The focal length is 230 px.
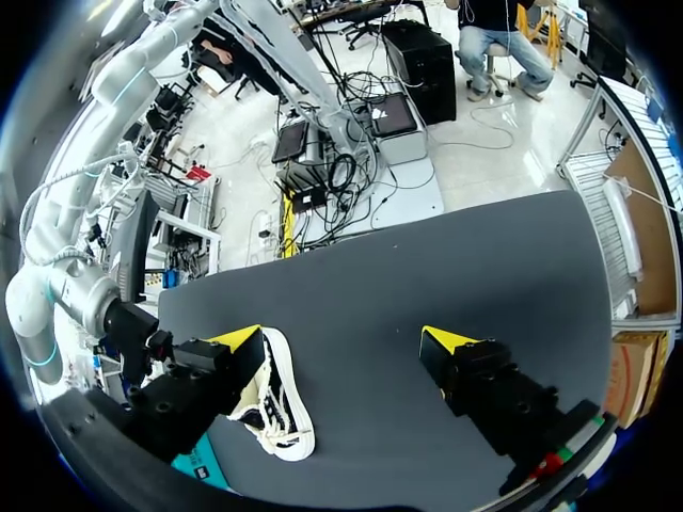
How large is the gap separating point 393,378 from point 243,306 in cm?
30.8

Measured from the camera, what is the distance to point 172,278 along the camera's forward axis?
64.18 inches

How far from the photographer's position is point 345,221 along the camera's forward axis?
1.129m

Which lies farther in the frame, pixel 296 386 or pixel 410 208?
pixel 410 208

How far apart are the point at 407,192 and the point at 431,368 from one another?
1037mm

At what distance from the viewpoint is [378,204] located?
108.1cm

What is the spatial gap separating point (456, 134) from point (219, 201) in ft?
6.459

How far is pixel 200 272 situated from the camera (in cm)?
159.8

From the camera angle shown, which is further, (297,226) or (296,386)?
(297,226)

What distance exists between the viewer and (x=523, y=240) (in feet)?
0.825

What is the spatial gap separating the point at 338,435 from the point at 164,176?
91.65 inches

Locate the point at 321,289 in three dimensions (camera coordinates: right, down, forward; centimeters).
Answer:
(-3.5, 6.2, 35.4)

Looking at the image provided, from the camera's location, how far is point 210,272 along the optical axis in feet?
5.005

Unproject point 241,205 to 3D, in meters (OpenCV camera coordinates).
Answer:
(-0.818, -0.365, 1.661)

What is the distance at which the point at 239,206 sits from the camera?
1.670 meters

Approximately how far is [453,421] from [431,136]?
4.491 ft

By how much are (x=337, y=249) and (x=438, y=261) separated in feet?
0.513

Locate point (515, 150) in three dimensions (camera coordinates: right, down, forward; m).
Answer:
(1.012, -0.586, 0.938)

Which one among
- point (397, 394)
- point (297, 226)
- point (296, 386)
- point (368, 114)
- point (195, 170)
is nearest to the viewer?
point (397, 394)

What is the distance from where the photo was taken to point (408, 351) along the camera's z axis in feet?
0.927

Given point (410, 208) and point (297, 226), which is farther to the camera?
point (297, 226)

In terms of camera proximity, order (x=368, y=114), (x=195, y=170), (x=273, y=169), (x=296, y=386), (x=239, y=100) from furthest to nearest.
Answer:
1. (x=239, y=100)
2. (x=195, y=170)
3. (x=273, y=169)
4. (x=368, y=114)
5. (x=296, y=386)

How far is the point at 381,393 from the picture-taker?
280 millimetres
